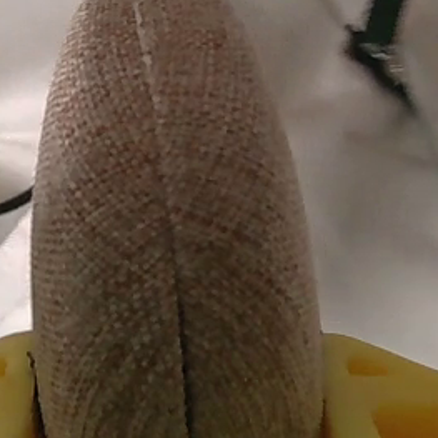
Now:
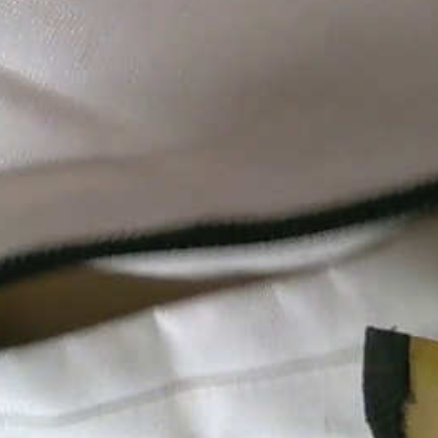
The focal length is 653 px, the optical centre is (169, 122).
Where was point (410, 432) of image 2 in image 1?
on the gripper
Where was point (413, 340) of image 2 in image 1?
on the gripper
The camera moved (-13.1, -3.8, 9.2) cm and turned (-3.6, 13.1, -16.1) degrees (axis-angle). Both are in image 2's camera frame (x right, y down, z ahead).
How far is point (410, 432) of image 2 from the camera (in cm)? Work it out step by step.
In image 1: it moves with the camera, so can't triangulate
Depth by eye ~ 8.0 cm
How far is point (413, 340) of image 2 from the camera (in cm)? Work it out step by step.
In image 1: it moves with the camera, so can't triangulate
Depth by eye ~ 8.7 cm
